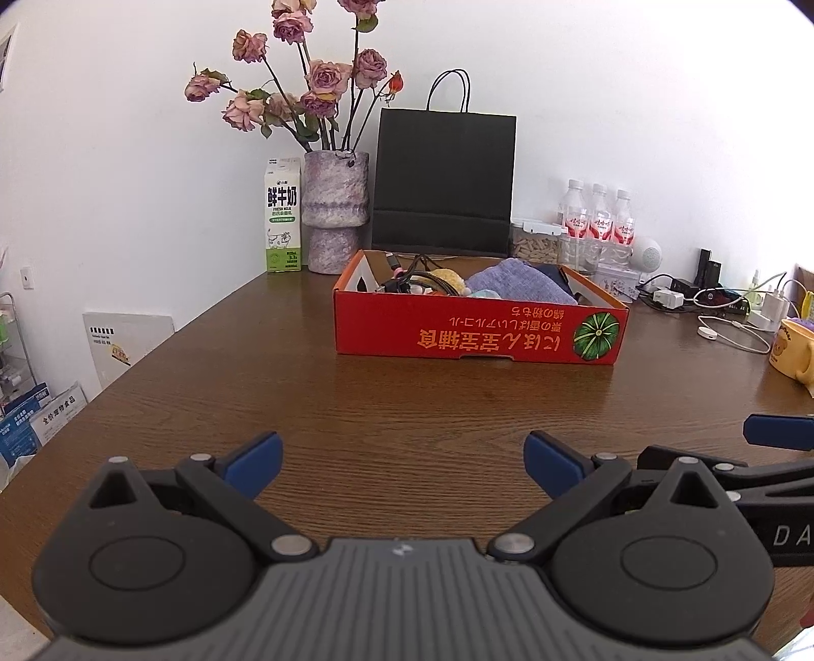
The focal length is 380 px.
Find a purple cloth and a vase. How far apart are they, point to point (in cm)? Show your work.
Purple cloth: at (513, 278), depth: about 47.8 cm
Vase: at (335, 177), depth: about 63.6 cm
Difference across the image: about 34.2 cm
Depth difference = 63.6 - 47.8 = 15.8 cm
Straight-line distance = sqrt(difference across the image^2 + depth difference^2) = sqrt(34.2^2 + 15.8^2) = 37.7 cm
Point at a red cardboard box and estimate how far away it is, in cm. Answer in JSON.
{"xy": [374, 322], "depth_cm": 38.2}
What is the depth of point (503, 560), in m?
0.055
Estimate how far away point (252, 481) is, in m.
0.108
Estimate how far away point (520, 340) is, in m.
0.389
